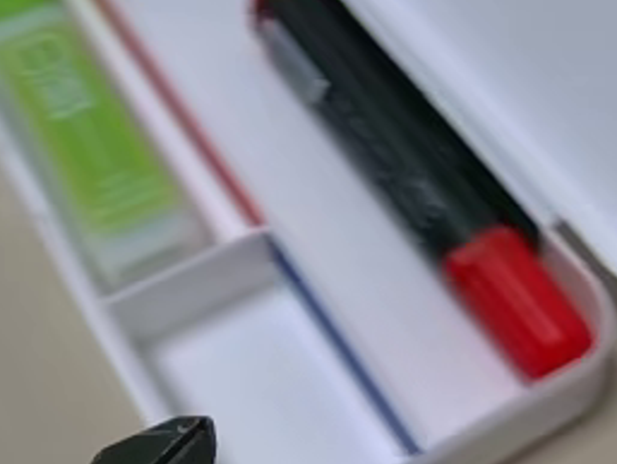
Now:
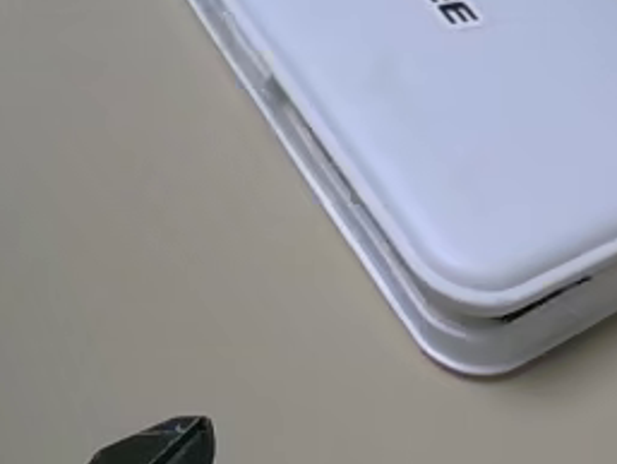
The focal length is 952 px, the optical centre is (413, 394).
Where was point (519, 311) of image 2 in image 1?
moved
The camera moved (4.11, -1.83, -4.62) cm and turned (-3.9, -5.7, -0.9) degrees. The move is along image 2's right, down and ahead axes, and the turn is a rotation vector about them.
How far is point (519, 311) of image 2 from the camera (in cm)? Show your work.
In image 1: it moved, so can't triangulate
Depth ≈ 21.4 cm
